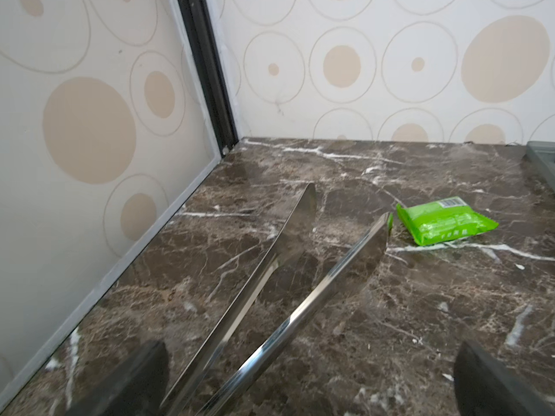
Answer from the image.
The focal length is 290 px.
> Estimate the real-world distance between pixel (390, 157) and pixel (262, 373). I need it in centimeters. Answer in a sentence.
distance from pixel (390, 157) to pixel (262, 373) is roughly 30.5 cm
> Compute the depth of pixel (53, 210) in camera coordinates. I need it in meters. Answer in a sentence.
From where the picture was taken, pixel (53, 210) is about 0.309 m away.
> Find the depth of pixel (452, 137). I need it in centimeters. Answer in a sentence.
From the viewpoint of this photo, pixel (452, 137) is 43.2 cm away.
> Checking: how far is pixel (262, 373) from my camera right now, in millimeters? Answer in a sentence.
From where the picture was taken, pixel (262, 373) is about 208 mm away.
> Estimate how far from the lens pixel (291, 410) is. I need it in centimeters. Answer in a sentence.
The depth of pixel (291, 410) is 18.9 cm.
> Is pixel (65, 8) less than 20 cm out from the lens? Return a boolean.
False
